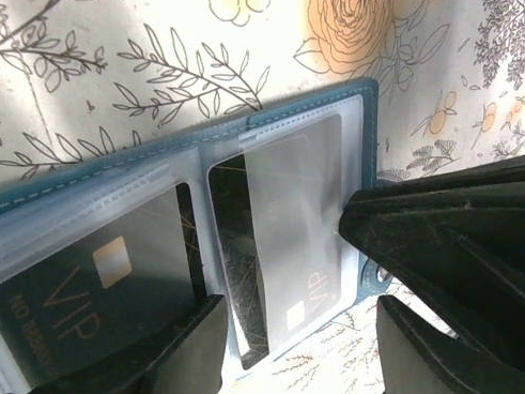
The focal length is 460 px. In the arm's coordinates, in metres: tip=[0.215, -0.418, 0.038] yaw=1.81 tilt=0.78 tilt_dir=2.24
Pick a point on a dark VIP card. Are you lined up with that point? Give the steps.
Dark VIP card: pixel (82, 300)
Going straight down, the gripper lands at: (262, 269)
Offset right in the picture ≈ -0.058 m
Offset up in the picture ≈ 0.019 m (measured parallel to the ground, though from here the point appears below the landing spot)
Picture right, in the arm's axes = (cos(yaw), sin(yaw)) = (cos(1.81), sin(1.81)) = (-0.237, 0.972)
Picture up, in the arm's axes = (-sin(yaw), cos(yaw)) = (-0.972, -0.237)
Move = offset right × picture right + offset up × picture up = -0.058 × (-0.237, 0.972) + 0.019 × (-0.972, -0.237) = (-0.005, -0.061) m
New position = tip + move = (0.215, -0.418) + (-0.005, -0.061) = (0.210, -0.479) m
Length of the move = √((-0.005)² + (-0.061)²) = 0.061 m
Lined up (within 0.02 m)? 0.061 ≥ 0.02, so no
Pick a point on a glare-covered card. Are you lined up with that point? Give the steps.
Glare-covered card: pixel (296, 230)
Going straight down, the gripper lands at: (262, 269)
Offset right in the picture ≈ 0.015 m
Offset up in the picture ≈ 0.009 m
Picture right, in the arm's axes = (cos(yaw), sin(yaw)) = (cos(1.81), sin(1.81)) = (-0.237, 0.972)
Picture up, in the arm's axes = (-sin(yaw), cos(yaw)) = (-0.972, -0.237)
Move = offset right × picture right + offset up × picture up = 0.015 × (-0.237, 0.972) + 0.009 × (-0.972, -0.237) = (-0.012, 0.012) m
New position = tip + move = (0.215, -0.418) + (-0.012, 0.012) = (0.203, -0.406) m
Length of the move = √((-0.012)² + 0.012²) = 0.017 m
Lined up (within 0.02 m)? 0.017 < 0.02, so yes
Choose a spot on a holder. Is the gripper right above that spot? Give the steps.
Holder: pixel (173, 209)
Going straight down, the gripper lands at: (262, 269)
Offset right in the picture ≈ -0.029 m
Offset up in the picture ≈ 0.034 m
Picture right, in the arm's axes = (cos(yaw), sin(yaw)) = (cos(1.81), sin(1.81)) = (-0.237, 0.972)
Picture up, in the arm's axes = (-sin(yaw), cos(yaw)) = (-0.972, -0.237)
Move = offset right × picture right + offset up × picture up = -0.029 × (-0.237, 0.972) + 0.034 × (-0.972, -0.237) = (-0.026, -0.036) m
New position = tip + move = (0.215, -0.418) + (-0.026, -0.036) = (0.189, -0.454) m
Length of the move = √((-0.026)² + (-0.036)²) = 0.044 m
Lined up (within 0.02 m)? 0.044 ≥ 0.02, so no
